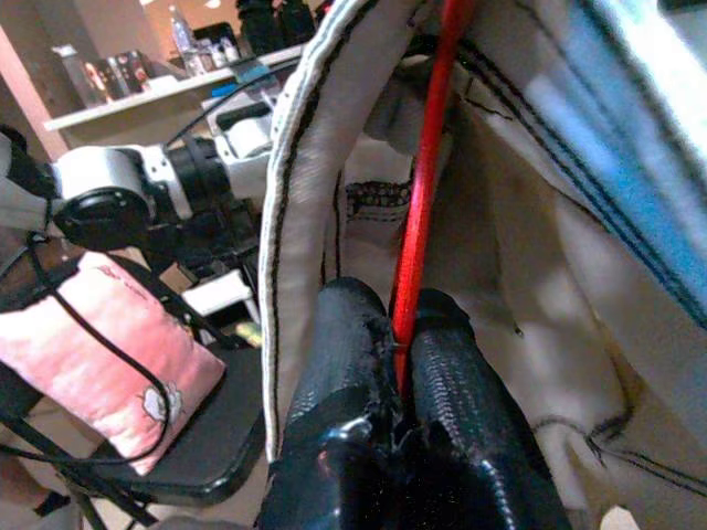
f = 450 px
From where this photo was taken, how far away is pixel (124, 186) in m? 0.326 meters
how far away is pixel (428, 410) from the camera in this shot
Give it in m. 0.061 meters
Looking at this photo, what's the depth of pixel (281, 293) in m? 0.109 meters
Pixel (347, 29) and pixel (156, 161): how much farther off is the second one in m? 0.277 meters
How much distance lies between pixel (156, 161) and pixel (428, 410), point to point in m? 0.353 meters
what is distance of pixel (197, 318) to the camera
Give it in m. 0.984 meters
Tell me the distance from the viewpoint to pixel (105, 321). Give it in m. 0.818 meters
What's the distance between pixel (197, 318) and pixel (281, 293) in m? 0.944 meters
